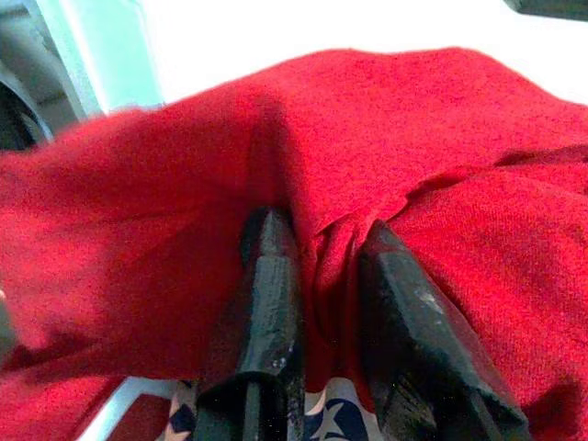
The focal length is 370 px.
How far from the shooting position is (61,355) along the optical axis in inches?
4.22

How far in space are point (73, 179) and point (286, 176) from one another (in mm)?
58

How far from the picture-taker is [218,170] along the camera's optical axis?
0.10 meters

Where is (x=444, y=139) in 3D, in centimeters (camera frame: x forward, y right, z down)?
(9.9, 4.1, -2.1)

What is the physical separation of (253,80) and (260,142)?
0.056 feet

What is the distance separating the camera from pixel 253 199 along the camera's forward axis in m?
0.10

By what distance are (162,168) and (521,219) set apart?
0.296 feet

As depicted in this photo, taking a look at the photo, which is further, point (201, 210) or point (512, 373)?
point (201, 210)

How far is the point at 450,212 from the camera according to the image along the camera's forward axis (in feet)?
0.30

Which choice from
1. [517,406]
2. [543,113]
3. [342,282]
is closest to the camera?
[517,406]

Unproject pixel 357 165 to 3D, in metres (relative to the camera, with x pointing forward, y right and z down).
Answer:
(0.087, 0.015, -0.012)

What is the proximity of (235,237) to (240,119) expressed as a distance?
3.1 centimetres

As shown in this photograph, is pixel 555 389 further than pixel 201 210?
No

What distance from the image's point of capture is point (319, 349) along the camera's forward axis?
83mm

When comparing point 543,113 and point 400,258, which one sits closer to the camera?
point 400,258

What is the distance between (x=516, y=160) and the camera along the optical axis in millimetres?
109

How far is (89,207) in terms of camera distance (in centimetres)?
10.3

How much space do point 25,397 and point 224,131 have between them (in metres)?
0.09

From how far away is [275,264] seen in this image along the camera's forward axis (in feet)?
0.23

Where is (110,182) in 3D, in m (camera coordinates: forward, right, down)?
(0.097, -0.048, -0.009)

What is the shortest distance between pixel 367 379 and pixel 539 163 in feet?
0.26

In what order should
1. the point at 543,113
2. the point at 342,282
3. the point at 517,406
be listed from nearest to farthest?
the point at 517,406
the point at 342,282
the point at 543,113

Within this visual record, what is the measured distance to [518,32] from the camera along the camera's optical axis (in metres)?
0.29
